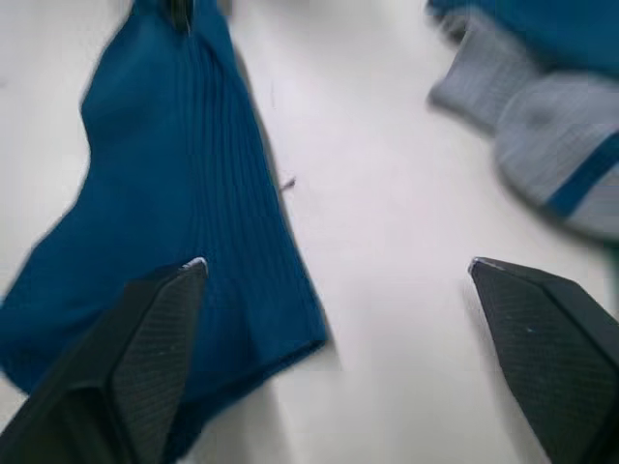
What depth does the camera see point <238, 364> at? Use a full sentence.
Measured from the camera, point <238, 364> is 11.4 cm away.
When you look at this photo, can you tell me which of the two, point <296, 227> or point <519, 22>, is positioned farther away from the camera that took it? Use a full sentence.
Of point <296, 227> and point <519, 22>, the camera is farther from point <519, 22>.
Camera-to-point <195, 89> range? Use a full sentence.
The depth of point <195, 89> is 15.8 cm.
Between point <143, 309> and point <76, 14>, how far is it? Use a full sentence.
As the crow flies, point <76, 14> to point <143, 309> is 21.2 cm.
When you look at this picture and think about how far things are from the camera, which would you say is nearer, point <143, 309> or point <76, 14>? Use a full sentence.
Looking at point <143, 309> and point <76, 14>, the camera sits closer to point <143, 309>.
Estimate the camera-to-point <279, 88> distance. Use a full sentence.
The distance between the lens and point <279, 88> is 17.0 cm.
